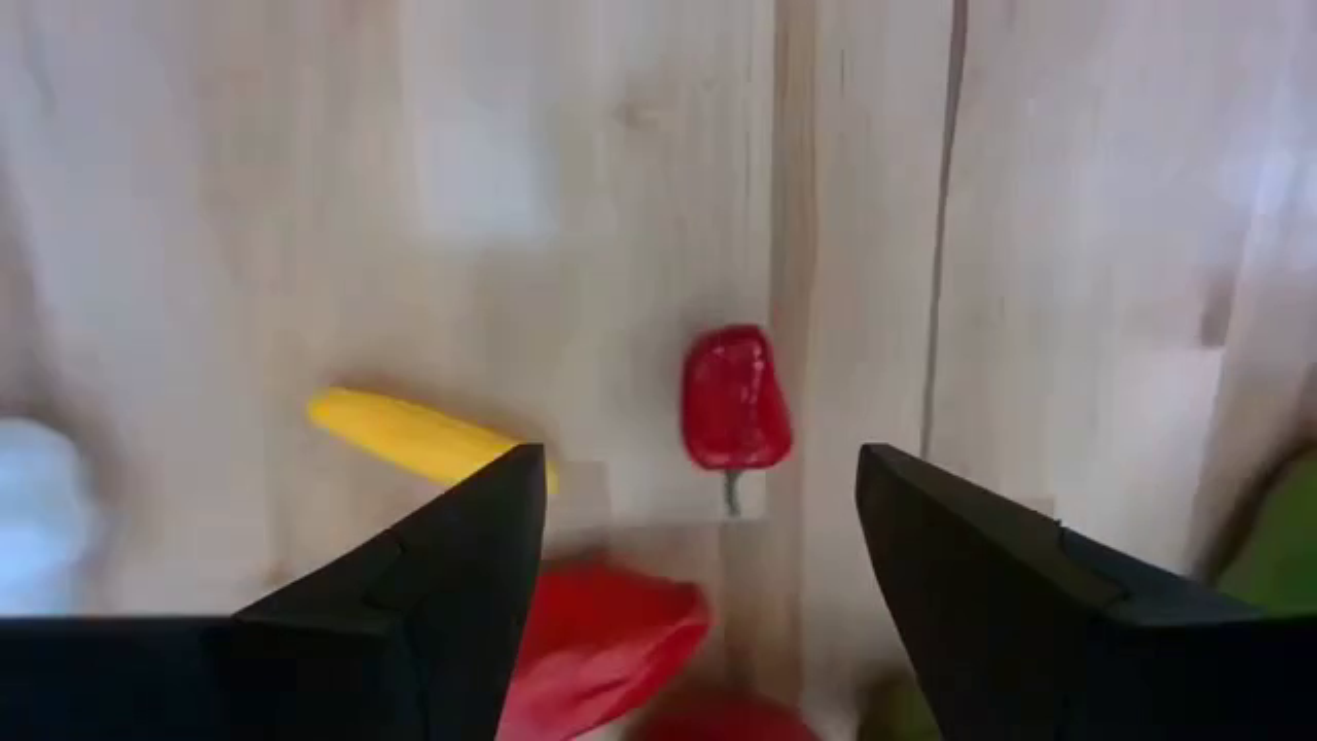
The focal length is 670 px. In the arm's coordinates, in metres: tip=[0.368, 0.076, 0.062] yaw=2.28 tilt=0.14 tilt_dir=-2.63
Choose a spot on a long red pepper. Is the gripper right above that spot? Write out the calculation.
Long red pepper: pixel (599, 643)
Going straight down, the gripper lands at: (692, 399)
Offset right in the image ≈ -0.022 m
Offset up in the image ≈ -0.060 m
Image right, in the arm's axes = (cos(yaw), sin(yaw)) = (cos(2.28), sin(2.28)) = (-0.651, 0.759)
Image up, in the arm's axes = (-sin(yaw), cos(yaw)) = (-0.759, -0.651)
Move = offset right × image right + offset up × image up = -0.022 × (-0.651, 0.759) + (-0.060) × (-0.759, -0.651) = (0.060, 0.022) m
Goal = tip + move = (0.368, 0.076) + (0.060, 0.022) = (0.428, 0.098) m
Length of the move = √(0.060² + 0.022²) = 0.064 m
Lined up (within 0.02 m)? 0.064 ≥ 0.02, so no
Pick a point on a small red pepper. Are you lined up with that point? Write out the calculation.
Small red pepper: pixel (735, 402)
Going straight down, the gripper lands at: (692, 399)
Offset right in the image ≈ 0.009 m
Offset up in the image ≈ 0.000 m
Image right, in the arm's axes = (cos(yaw), sin(yaw)) = (cos(2.28), sin(2.28)) = (-0.651, 0.759)
Image up, in the arm's axes = (-sin(yaw), cos(yaw)) = (-0.759, -0.651)
Move = offset right × image right + offset up × image up = 0.009 × (-0.651, 0.759) + 0.000 × (-0.759, -0.651) = (-0.006, 0.007) m
Goal = tip + move = (0.368, 0.076) + (-0.006, 0.007) = (0.362, 0.083) m
Length of the move = √((-0.006)² + 0.007²) = 0.009 m
Lined up (within 0.02 m)? 0.009 < 0.02, so yes
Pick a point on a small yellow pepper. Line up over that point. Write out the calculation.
Small yellow pepper: pixel (422, 437)
Going straight down, the gripper lands at: (692, 399)
Offset right in the image ≈ -0.065 m
Offset up in the image ≈ -0.009 m
Image right, in the arm's axes = (cos(yaw), sin(yaw)) = (cos(2.28), sin(2.28)) = (-0.651, 0.759)
Image up, in the arm's axes = (-sin(yaw), cos(yaw)) = (-0.759, -0.651)
Move = offset right × image right + offset up × image up = -0.065 × (-0.651, 0.759) + (-0.009) × (-0.759, -0.651) = (0.049, -0.043) m
Goal = tip + move = (0.368, 0.076) + (0.049, -0.043) = (0.417, 0.033) m
Length of the move = √(0.049² + (-0.043)²) = 0.065 m
Lined up already (within 0.02 m)? 0.065 ≥ 0.02, so no
